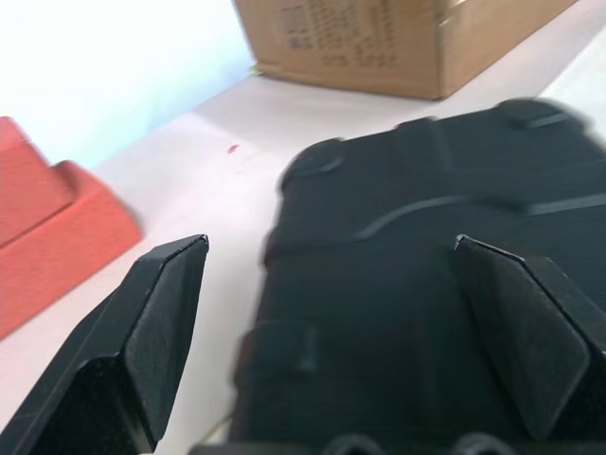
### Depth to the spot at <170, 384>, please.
Looks like 75 millimeters.

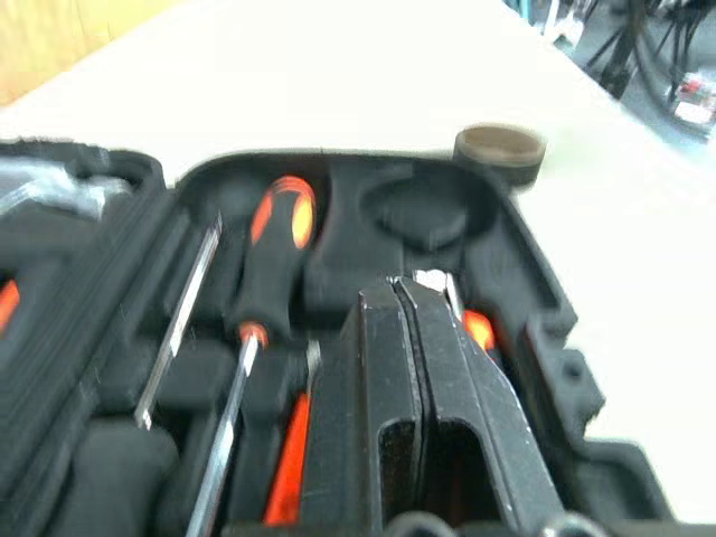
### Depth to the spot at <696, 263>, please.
Looks like 184 millimeters.

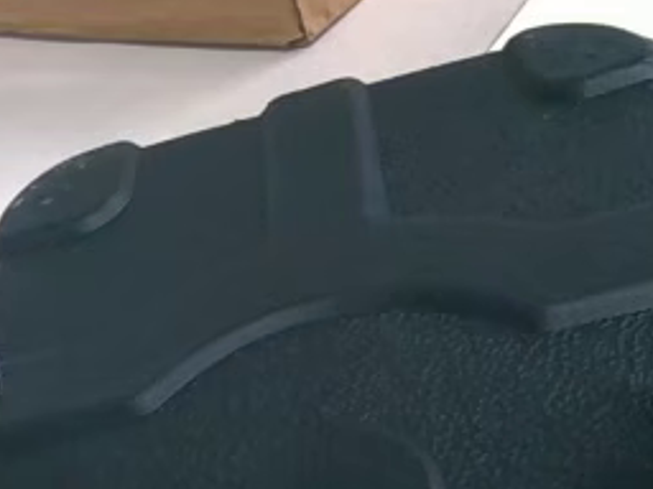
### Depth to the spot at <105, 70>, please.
Looks like 341 millimeters.

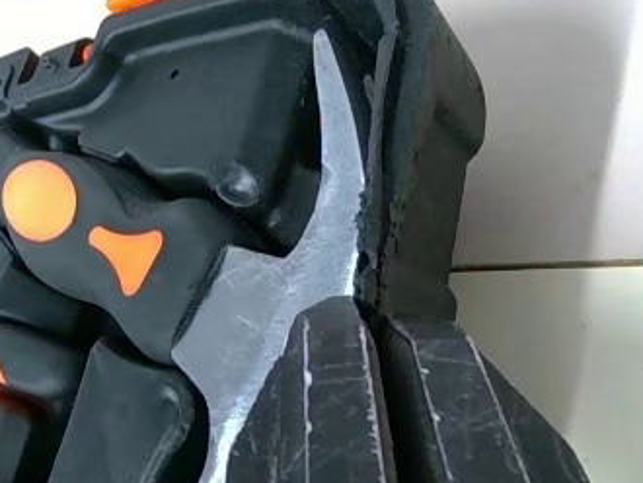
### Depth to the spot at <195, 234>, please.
Looks like 138 millimeters.

